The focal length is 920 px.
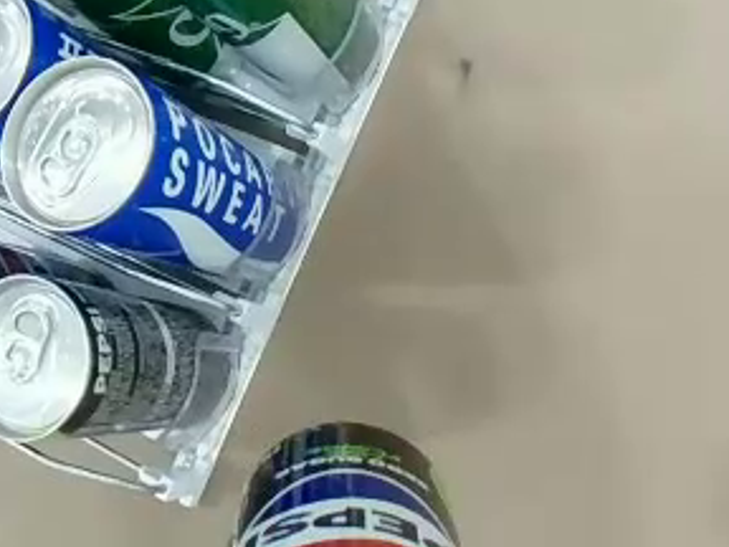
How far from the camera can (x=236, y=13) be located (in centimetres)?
28.5

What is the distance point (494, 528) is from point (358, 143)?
0.552 ft

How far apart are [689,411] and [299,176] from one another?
186 mm

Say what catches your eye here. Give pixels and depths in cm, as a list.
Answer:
- dispenser [188,484]: 37.0 cm

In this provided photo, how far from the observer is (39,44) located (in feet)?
0.874

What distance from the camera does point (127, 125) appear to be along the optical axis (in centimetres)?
25.3

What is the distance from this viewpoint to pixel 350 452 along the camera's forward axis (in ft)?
0.572

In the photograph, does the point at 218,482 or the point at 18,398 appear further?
the point at 218,482

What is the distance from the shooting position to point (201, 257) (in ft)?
1.051

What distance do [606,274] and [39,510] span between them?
0.277m

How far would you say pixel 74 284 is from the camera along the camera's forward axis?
0.275 m

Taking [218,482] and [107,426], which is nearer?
[107,426]

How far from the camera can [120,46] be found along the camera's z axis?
341 mm

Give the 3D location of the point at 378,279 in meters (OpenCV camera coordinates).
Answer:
(0.006, 0.002, 0.374)

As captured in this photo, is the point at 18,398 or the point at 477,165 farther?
the point at 477,165

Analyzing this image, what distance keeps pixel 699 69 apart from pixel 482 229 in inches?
4.44

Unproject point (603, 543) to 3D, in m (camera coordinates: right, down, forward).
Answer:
(0.095, 0.104, 0.339)

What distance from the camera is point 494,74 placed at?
37.2 cm
